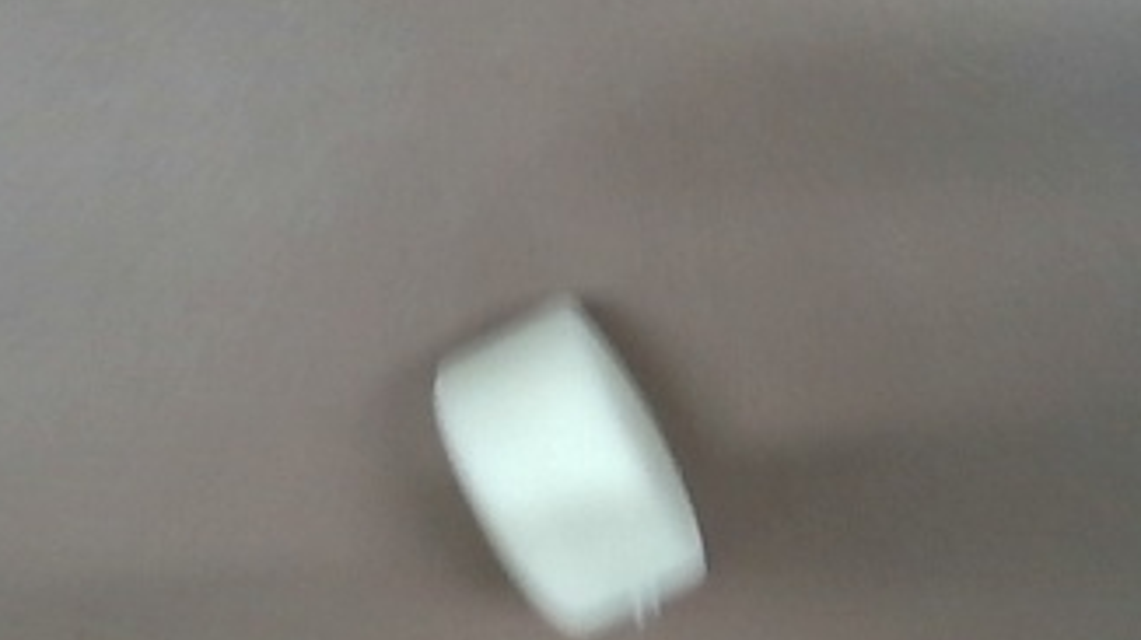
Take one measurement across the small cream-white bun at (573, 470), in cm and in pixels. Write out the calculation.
Actual span ≈ 4.0 cm
Opposite edges: (476, 520), (661, 427)
Span in the image = √((661 − 476)² + (520 − 427)²) = 207 px
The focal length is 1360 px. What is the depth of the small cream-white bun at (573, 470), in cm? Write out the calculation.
Distance from the camera = focal length × actual span ÷ span in the image = 1360 × 4.0 ÷ 207 = 26.3 cm
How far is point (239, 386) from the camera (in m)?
0.294
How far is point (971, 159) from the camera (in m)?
0.282
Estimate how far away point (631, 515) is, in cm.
25.8
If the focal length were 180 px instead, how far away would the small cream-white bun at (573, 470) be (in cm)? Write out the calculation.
Distance from the camera = focal length × actual span ÷ span in the image = 180 × 4.0 ÷ 207 = 3.5 cm
